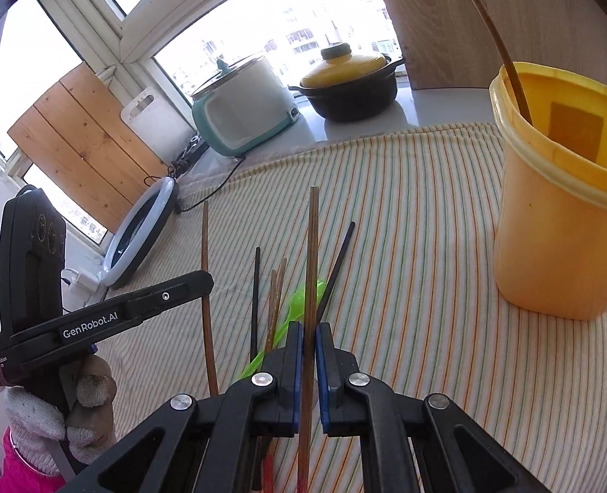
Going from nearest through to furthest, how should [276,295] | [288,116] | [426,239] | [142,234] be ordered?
1. [426,239]
2. [276,295]
3. [142,234]
4. [288,116]

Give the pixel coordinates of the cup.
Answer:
[564, 203]

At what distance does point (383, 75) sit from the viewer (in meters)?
0.303

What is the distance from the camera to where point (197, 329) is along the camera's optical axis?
0.264 metres

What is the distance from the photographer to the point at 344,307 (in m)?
0.210

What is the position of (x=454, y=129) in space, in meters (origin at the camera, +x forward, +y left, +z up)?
(0.266, -0.191, 0.151)

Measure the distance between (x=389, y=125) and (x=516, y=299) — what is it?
0.294 meters

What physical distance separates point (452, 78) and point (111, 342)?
0.733 m

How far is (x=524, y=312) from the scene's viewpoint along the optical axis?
0.451 ft

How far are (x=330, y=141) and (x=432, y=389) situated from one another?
0.341 m

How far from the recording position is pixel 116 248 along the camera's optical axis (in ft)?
1.582

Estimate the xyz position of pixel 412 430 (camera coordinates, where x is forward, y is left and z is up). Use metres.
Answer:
(0.059, -0.033, -0.055)

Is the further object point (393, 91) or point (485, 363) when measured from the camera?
point (393, 91)

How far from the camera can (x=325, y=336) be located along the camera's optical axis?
0.354ft

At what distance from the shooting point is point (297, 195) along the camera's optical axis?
31.7cm

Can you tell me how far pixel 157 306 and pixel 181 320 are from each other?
16.7 cm

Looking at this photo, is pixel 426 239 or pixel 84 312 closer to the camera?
pixel 84 312

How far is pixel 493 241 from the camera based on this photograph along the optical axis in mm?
179
